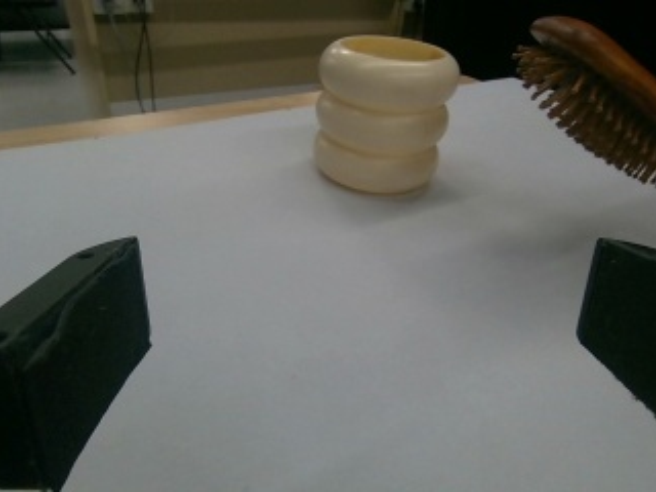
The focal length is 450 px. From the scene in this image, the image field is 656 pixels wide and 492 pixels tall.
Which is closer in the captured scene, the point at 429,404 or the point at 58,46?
the point at 429,404

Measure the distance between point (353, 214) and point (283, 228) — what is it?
0.181 feet

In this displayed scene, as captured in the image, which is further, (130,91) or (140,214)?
(130,91)

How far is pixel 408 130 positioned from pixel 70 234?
23.7 cm

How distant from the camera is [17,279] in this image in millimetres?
240

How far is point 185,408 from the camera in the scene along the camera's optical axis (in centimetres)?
18.6

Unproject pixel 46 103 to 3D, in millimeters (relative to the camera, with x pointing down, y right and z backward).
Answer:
(-759, -1502, -2311)

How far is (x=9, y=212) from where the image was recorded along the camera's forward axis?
292 millimetres

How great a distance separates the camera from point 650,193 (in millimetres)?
400

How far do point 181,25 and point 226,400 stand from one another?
5.017 ft

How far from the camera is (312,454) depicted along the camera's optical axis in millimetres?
176

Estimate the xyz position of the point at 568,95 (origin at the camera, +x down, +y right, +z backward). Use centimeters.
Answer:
(-8.2, 13.0, -24.3)

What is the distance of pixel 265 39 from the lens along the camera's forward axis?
5.186 feet

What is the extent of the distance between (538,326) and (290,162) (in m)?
0.235

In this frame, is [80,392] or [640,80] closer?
[80,392]

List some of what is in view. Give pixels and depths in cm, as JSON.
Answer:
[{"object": "brush", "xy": [630, 97], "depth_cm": 23.0}, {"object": "cup", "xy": [384, 113], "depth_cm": 31.3}]

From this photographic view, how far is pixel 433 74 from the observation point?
0.302 m

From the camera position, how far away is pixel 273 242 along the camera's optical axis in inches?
11.42
